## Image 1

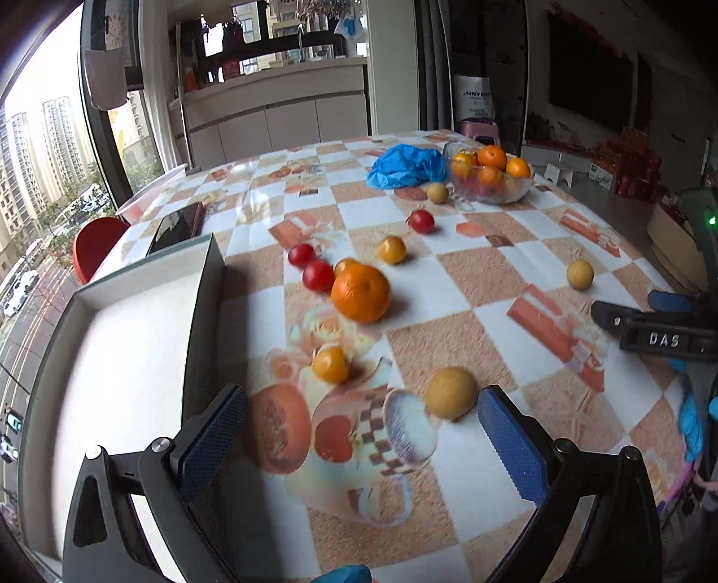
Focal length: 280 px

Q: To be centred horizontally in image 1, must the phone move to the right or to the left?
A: Right.
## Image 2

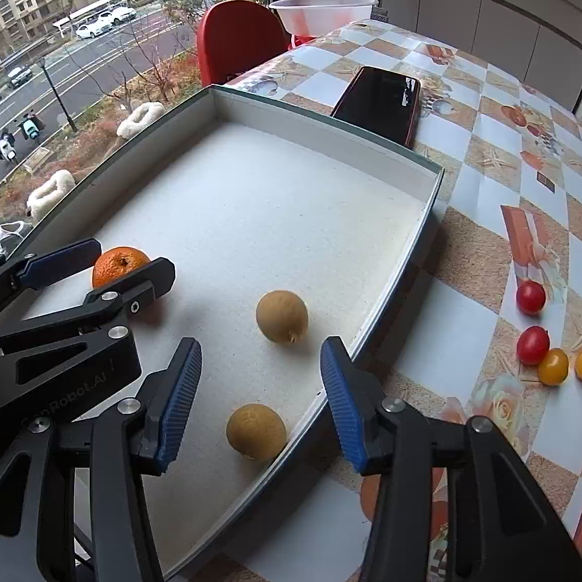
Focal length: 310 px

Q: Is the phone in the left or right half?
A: Right.
